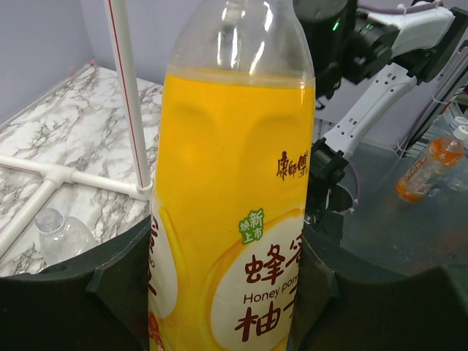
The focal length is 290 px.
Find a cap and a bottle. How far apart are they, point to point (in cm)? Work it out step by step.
Cap: pixel (49, 219), depth ≈ 33.3 cm
Bottle: pixel (239, 98), depth ≈ 7.4 cm
Difference across the image ≈ 23.1 cm
Depth difference = 33.3 − 7.4 = 25.9 cm
Straight-line distance = √(difference across the image² + depth difference²) = √(23.1² + 25.9²) = 34.7 cm
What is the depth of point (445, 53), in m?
0.477
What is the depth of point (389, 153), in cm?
85.1
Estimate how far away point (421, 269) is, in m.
0.602
